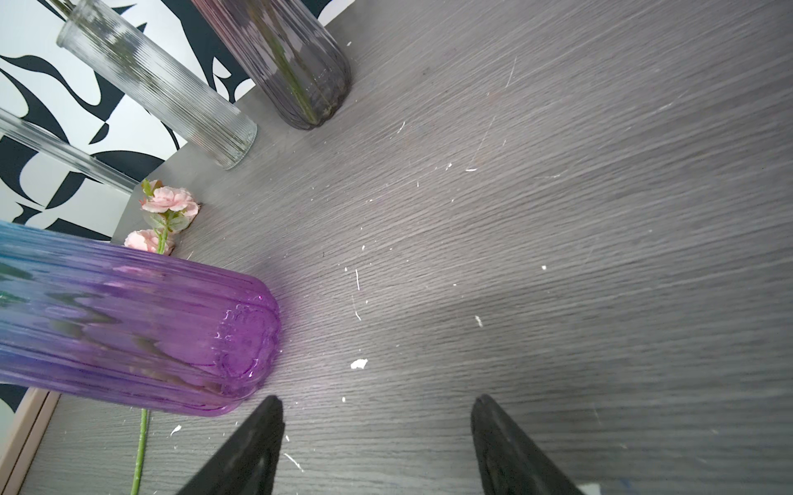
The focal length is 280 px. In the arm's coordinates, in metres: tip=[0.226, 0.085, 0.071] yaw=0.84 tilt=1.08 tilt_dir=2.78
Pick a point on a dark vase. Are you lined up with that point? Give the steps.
Dark vase: pixel (279, 42)
Where the gripper would land if lowered vertically: (450, 408)
Offset right in the image: about -0.093 m
Offset up in the image: about 0.276 m
Image right, in the arm's axes = (cos(yaw), sin(yaw)) = (cos(0.84), sin(0.84)) = (0.667, 0.745)
Image up, in the arm's axes = (-sin(yaw), cos(yaw)) = (-0.745, 0.667)
Move = offset right * image right + offset up * image up = -0.093 * (0.667, 0.745) + 0.276 * (-0.745, 0.667) = (-0.268, 0.115) m
Target = tip + move = (0.226, 0.085) + (-0.268, 0.115) = (-0.042, 0.200) m
Length of the move = sqrt((-0.268)^2 + 0.115^2) = 0.292 m
Lined up (within 0.02 m)? 0.292 >= 0.02, so no
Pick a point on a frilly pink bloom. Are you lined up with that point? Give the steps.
Frilly pink bloom: pixel (172, 198)
Where the gripper would land if lowered vertically: (450, 408)
Offset right in the image: about -0.363 m
Offset up in the image: about 0.251 m
Image right, in the arm's axes = (cos(yaw), sin(yaw)) = (cos(0.84), sin(0.84)) = (0.667, 0.745)
Image up, in the arm's axes = (-sin(yaw), cos(yaw)) = (-0.745, 0.667)
Move = offset right * image right + offset up * image up = -0.363 * (0.667, 0.745) + 0.251 * (-0.745, 0.667) = (-0.429, -0.103) m
Target = tip + move = (0.226, 0.085) + (-0.429, -0.103) = (-0.203, -0.018) m
Length of the move = sqrt((-0.429)^2 + (-0.103)^2) = 0.441 m
Lined up (within 0.02 m)? 0.441 >= 0.02, so no
